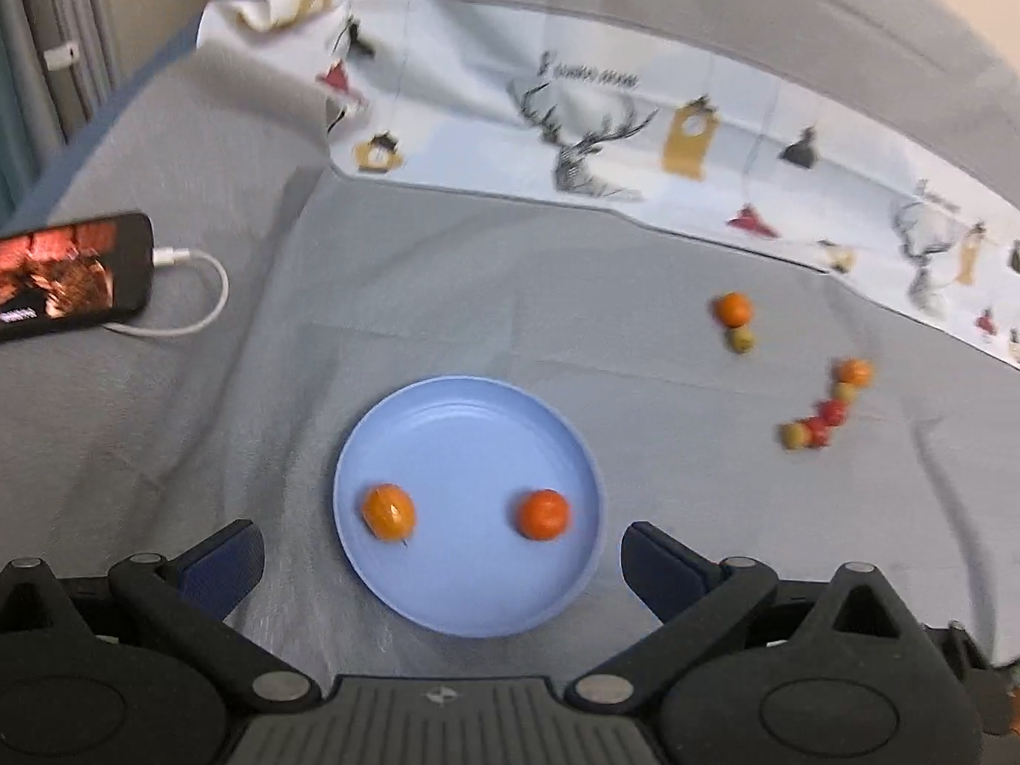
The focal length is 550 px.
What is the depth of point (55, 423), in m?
0.23
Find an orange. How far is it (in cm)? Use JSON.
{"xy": [389, 514], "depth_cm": 35.7}
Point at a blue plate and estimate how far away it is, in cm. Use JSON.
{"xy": [468, 447], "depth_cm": 41.3}
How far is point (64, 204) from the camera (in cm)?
27.8
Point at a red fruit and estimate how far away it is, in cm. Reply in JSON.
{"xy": [833, 410], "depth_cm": 47.8}
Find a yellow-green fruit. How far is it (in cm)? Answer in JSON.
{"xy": [739, 337], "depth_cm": 50.5}
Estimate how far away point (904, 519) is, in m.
0.43
